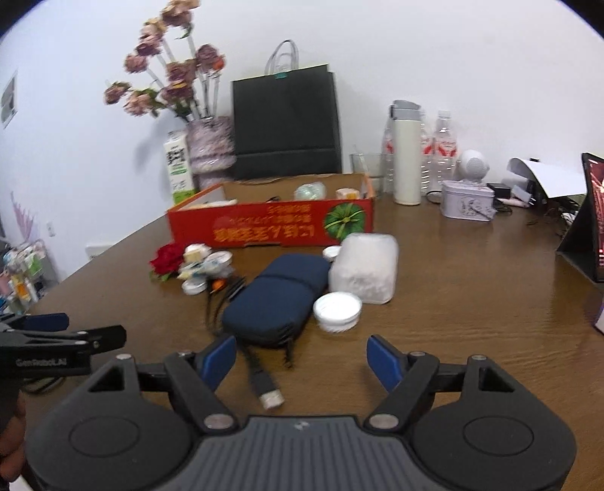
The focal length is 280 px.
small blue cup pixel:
Not in frame
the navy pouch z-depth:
0.243 m
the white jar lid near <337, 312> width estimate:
0.041 m
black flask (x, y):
Not found
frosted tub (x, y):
<364, 266>
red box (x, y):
<272, 227>
